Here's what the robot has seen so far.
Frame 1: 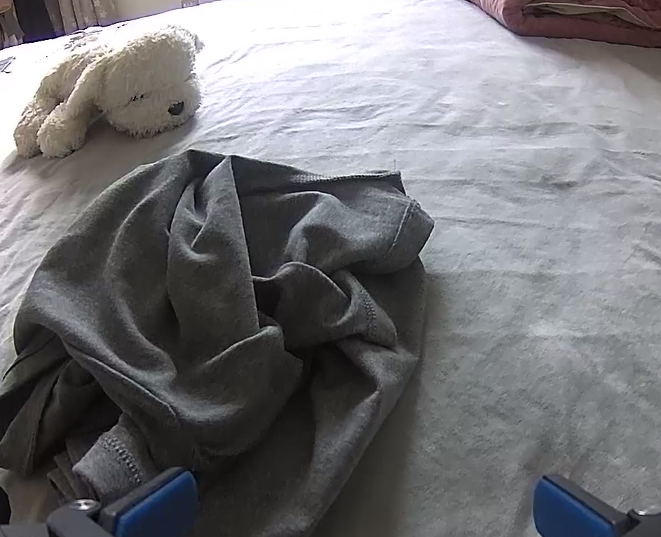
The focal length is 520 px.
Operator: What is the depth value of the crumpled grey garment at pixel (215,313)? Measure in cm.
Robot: Approx. 22.8 centimetres
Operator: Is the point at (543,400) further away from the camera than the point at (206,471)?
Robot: Yes
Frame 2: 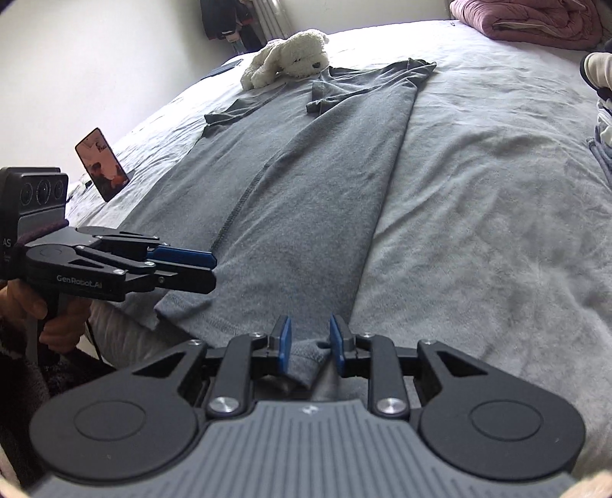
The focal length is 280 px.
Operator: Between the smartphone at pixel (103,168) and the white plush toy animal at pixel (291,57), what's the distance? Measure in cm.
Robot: Approx. 50.0 centimetres
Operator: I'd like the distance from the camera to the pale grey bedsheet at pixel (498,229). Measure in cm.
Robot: Approx. 16.2 centimetres
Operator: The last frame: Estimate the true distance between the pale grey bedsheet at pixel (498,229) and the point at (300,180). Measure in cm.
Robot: Approx. 17.9 centimetres
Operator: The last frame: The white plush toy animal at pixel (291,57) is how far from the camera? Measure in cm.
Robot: Approx. 56.2 centimetres
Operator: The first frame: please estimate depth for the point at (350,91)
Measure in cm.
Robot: Approx. 59.5 centimetres
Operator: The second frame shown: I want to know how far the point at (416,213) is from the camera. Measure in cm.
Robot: Approx. 19.5 centimetres
